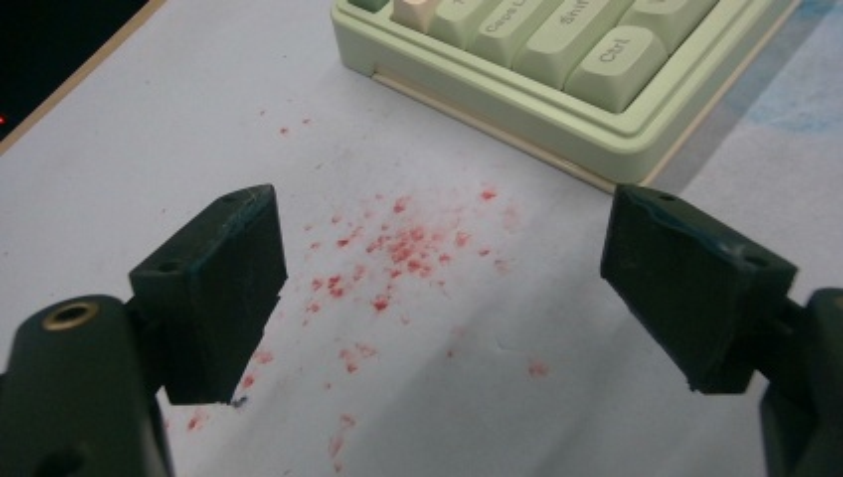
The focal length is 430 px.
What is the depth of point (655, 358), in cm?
10.4
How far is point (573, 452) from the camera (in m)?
0.10
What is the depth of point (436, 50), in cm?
14.6
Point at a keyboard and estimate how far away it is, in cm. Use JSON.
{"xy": [589, 80], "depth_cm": 11.5}
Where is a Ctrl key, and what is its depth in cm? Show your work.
Pixel: (619, 66)
Edges: (592, 48), (641, 89)
Apparent size = √((641 - 592)² + (89 - 48)²) = 64 px
Physical size ≈ 1.7 cm
Distance = focal length · physical size / apparent size = 430 · 1.7 / 64 = 11.4 cm
